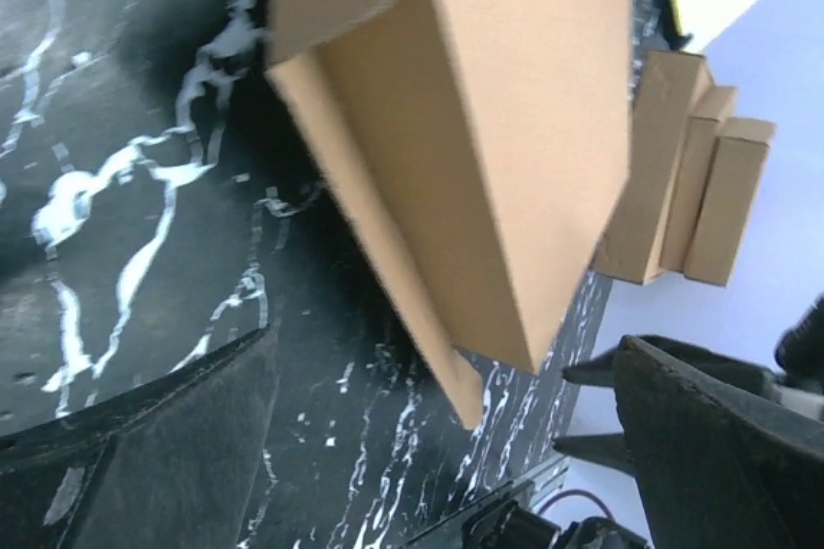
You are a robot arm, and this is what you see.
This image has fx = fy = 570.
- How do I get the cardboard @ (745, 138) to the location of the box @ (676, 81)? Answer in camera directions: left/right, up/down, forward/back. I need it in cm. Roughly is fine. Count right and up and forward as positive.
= -7, 7, 1
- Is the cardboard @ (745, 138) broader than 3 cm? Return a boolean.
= true
